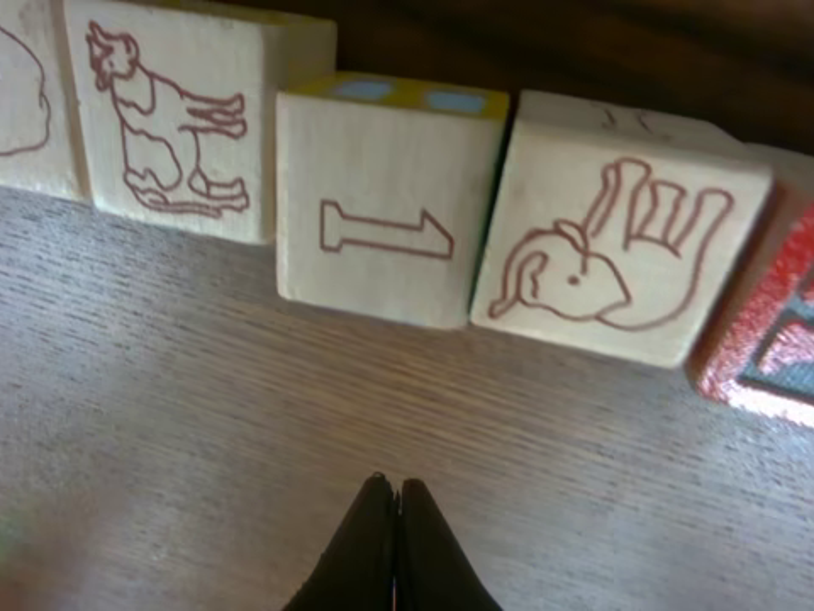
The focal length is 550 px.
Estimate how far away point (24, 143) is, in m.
0.083
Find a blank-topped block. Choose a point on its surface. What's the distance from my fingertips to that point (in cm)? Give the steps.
Where the fingertips would meet: at (391, 506), depth ≈ 9.5 cm
Blank-topped block: at (631, 192), depth ≈ 6.7 cm
Ahead = object depth - fingertip depth = 6.7 - 9.5 = -2.8 cm
Right of the fingertips ≈ 2.9 cm
Down from the fingertips ≈ -4.8 cm
Total distance = √(ahead² + right² + down²) = √((-2.8)² + 2.9² + (-4.8)²) = 6.3 cm
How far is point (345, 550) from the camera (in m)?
0.067
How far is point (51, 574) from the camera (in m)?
0.202
